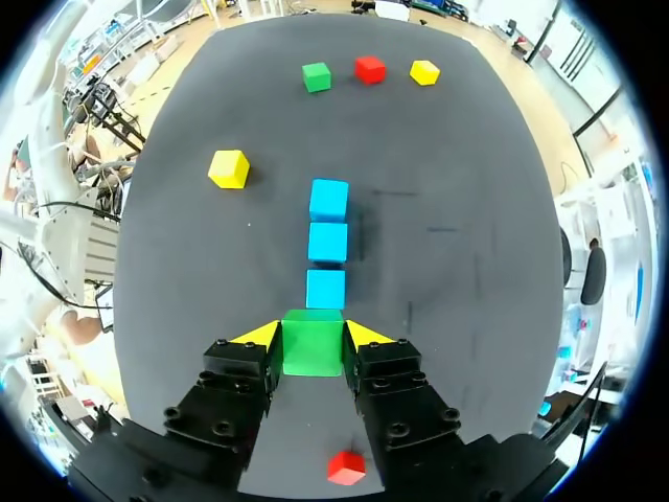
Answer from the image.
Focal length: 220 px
the blue cube at x=328, y=194 aperture needed: 31 millimetres
deeper object, the green cube at x=317, y=75 vs the blue cube at x=328, y=194: the green cube
the yellow cube at x=228, y=169 depth (from camera): 193 millimetres
